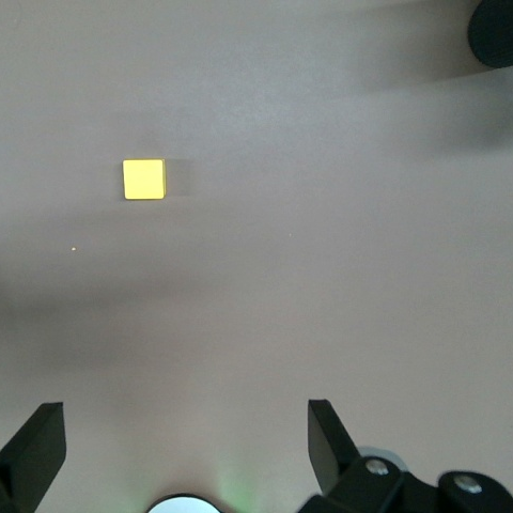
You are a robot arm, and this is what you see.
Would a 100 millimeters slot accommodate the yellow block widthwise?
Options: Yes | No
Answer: Yes
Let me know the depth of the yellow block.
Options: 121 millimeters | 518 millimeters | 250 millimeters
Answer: 518 millimeters
